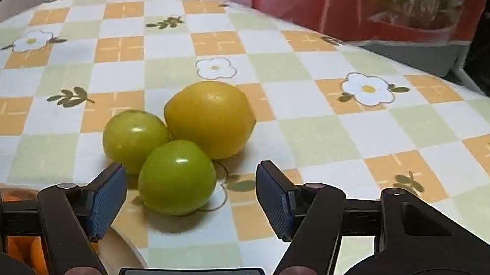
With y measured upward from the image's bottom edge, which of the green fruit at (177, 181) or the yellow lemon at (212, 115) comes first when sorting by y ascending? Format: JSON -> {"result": "the green fruit"}
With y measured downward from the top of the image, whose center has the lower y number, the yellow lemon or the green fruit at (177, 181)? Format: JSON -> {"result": "the yellow lemon"}
